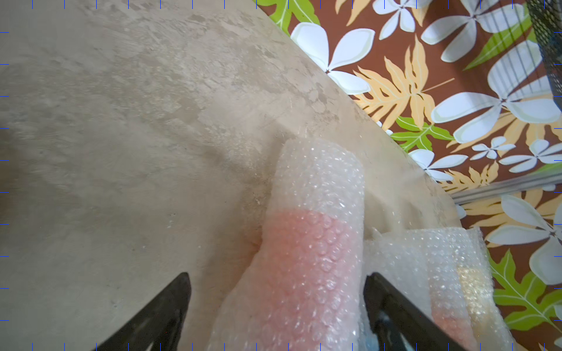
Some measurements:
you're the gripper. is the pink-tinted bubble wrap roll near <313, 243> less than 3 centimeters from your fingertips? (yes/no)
No
